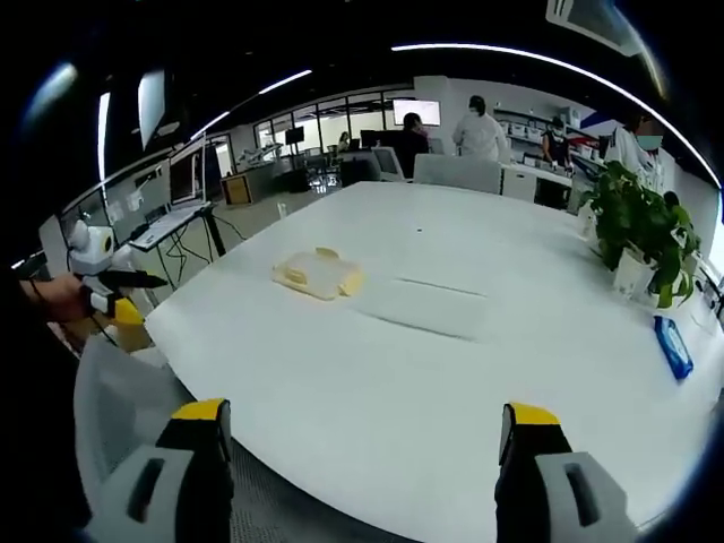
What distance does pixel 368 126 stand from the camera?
4.71 metres

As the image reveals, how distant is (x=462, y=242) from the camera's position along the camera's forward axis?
21.13 inches

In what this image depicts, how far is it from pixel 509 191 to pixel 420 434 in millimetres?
2796

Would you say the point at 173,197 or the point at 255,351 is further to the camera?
the point at 173,197

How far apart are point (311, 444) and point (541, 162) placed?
4.73 metres

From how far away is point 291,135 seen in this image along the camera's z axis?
3.81m

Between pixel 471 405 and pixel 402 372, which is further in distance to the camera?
pixel 402 372

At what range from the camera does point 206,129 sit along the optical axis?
426.4 centimetres

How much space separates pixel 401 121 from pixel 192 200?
8.702 feet

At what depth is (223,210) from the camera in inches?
177.03

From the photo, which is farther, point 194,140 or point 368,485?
point 194,140

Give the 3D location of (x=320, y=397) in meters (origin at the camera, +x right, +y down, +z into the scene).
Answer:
(-0.051, 0.126, 0.258)

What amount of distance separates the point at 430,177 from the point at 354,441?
117.4 centimetres

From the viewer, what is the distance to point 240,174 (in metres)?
4.10

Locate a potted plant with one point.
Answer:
(643, 226)

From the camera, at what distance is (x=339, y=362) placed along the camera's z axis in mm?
298

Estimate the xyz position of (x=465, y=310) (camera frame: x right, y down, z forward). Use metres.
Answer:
(0.159, 0.032, 0.351)

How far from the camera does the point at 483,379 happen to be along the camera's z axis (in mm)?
251
